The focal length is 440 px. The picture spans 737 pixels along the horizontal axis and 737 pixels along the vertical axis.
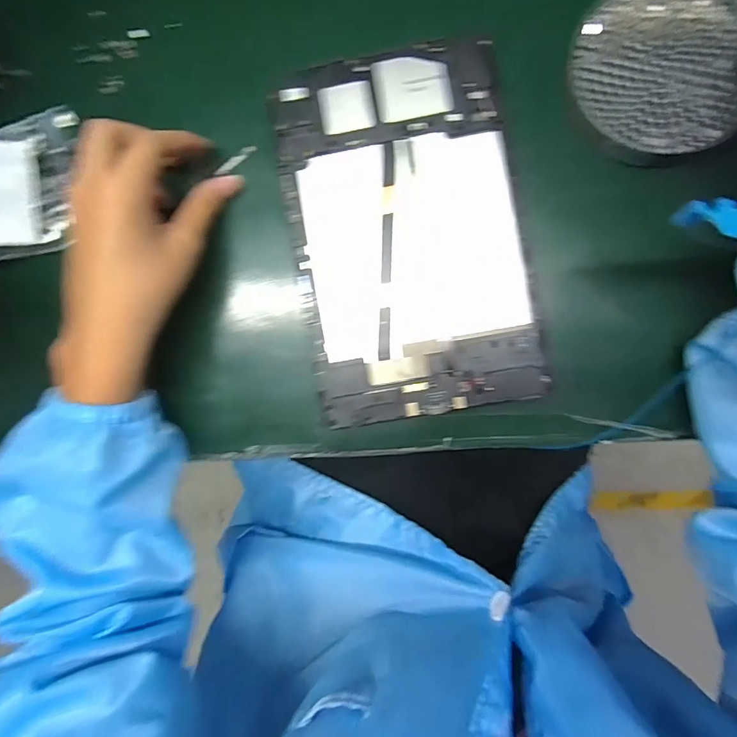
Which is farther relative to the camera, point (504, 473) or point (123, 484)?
point (504, 473)

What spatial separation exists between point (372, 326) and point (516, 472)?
513 millimetres

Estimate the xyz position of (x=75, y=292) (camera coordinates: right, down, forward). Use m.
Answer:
(-0.173, -0.046, 0.265)

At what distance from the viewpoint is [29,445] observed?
263 millimetres

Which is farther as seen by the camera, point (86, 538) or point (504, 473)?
point (504, 473)

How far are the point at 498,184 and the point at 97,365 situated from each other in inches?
10.75

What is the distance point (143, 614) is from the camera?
0.31 metres

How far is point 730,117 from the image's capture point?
0.25 meters

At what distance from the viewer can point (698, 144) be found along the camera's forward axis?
26.1 centimetres

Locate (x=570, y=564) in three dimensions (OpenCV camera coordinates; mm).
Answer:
(178, 170, 388)

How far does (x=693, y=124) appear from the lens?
260mm

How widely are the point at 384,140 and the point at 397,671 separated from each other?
1.097ft

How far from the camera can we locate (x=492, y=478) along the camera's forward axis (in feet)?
2.37

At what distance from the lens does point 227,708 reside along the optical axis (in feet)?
1.25

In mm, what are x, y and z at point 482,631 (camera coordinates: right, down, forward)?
(78, 175, 303)

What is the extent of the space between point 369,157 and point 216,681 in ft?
1.44

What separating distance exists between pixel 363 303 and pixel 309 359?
0.05 meters

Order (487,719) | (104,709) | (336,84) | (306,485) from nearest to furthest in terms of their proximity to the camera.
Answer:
(487,719) < (104,709) < (336,84) < (306,485)

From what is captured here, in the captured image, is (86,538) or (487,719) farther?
(86,538)

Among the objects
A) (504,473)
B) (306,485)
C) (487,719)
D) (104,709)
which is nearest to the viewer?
(487,719)

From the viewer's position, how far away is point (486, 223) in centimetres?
28.5

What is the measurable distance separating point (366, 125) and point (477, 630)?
348 mm

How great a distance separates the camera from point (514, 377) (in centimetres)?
28.1
